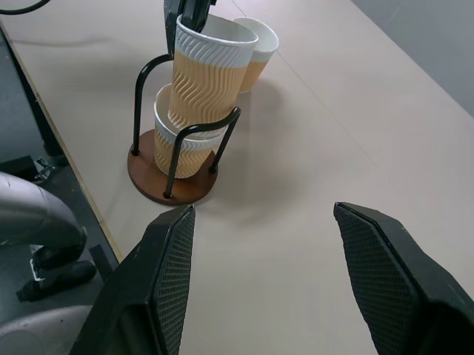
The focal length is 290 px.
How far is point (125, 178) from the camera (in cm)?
33.2
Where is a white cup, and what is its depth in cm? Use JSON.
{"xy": [196, 147], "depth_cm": 28.1}
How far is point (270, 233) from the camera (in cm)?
35.8
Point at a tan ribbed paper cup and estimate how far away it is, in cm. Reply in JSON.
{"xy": [211, 57], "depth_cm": 20.8}
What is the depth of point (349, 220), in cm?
9.3
